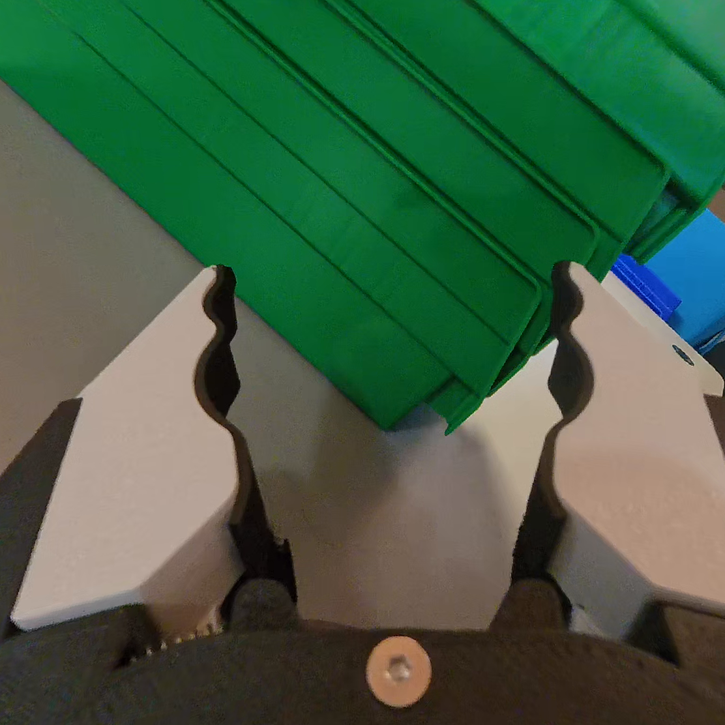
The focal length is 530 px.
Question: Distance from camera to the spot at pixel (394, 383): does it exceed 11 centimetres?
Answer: Yes.

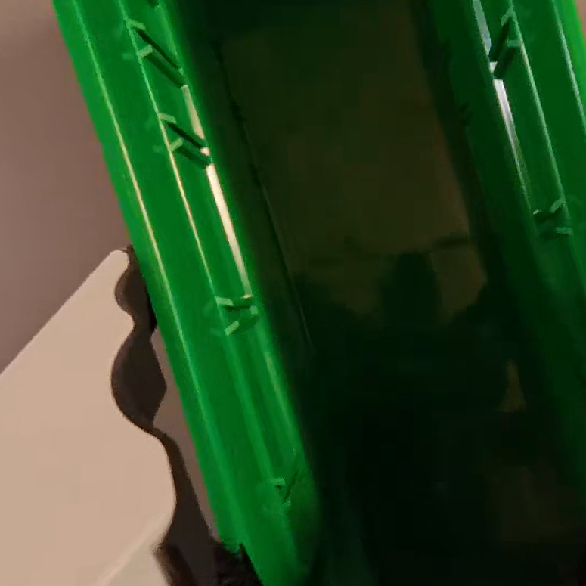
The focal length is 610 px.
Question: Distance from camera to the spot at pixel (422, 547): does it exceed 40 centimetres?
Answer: No.

